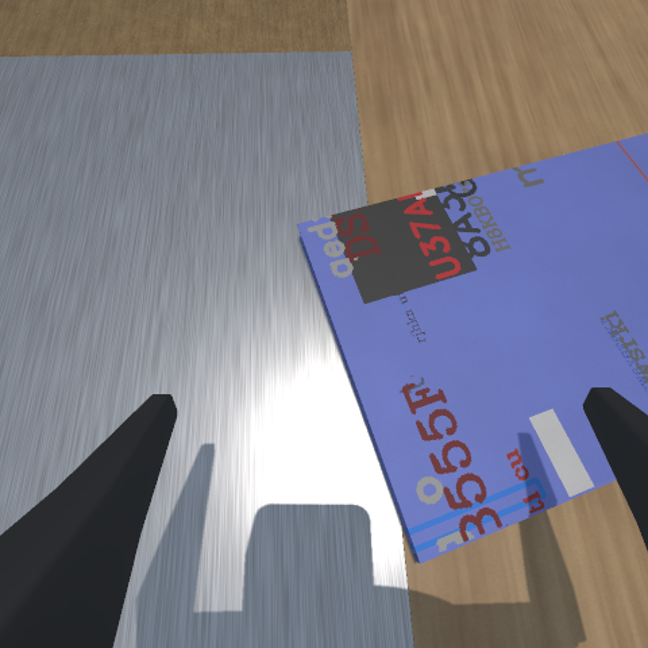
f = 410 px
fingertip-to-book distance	9 centimeters.
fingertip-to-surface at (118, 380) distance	11 centimeters.
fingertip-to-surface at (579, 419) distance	9 centimeters.
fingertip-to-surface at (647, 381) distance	12 centimeters.
